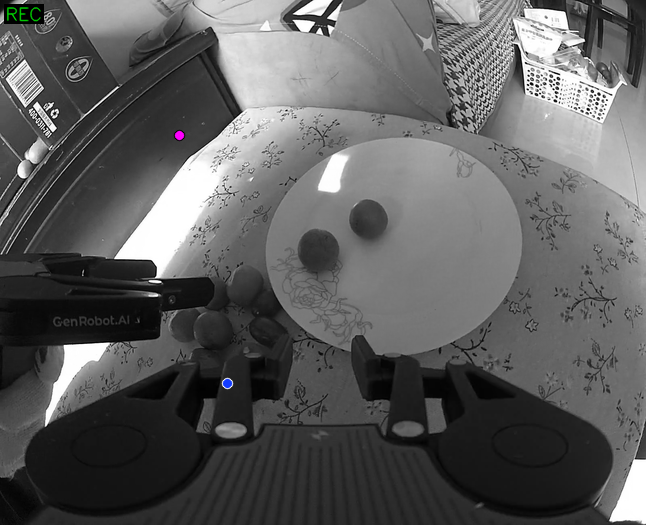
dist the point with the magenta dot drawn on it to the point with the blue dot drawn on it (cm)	41.5
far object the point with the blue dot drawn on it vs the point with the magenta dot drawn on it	point with the magenta dot drawn on it
